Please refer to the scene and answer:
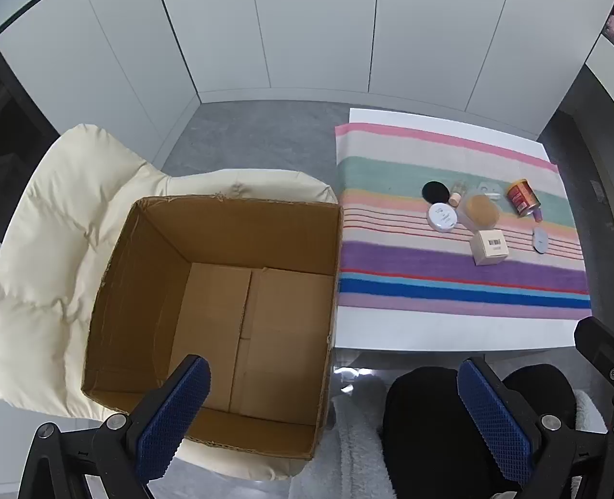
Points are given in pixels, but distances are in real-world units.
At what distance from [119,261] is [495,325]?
1.983ft

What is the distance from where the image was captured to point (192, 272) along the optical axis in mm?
556

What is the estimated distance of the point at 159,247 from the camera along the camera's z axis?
454mm

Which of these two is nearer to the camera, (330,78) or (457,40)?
(457,40)

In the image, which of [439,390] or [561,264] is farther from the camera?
[561,264]

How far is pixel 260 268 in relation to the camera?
0.54 metres

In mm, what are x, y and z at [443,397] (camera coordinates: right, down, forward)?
(191, 208, 350)

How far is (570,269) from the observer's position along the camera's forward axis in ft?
1.46

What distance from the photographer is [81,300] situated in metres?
0.43

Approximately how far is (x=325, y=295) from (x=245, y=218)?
0.21 meters

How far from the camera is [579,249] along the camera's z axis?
0.46 m

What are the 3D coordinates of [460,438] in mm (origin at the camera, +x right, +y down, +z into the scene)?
(200, 247, 293)

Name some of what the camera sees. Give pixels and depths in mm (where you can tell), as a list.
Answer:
- fleecy white garment (359,453): 348 mm
- striped cloth (460,276): 468 mm
- cream padded chair (46,247)

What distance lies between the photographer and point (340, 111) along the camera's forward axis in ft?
4.30

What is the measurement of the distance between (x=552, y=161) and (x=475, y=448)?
1559 millimetres

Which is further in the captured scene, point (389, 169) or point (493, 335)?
point (389, 169)

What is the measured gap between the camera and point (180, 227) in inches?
17.01

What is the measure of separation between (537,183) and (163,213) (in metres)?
0.78
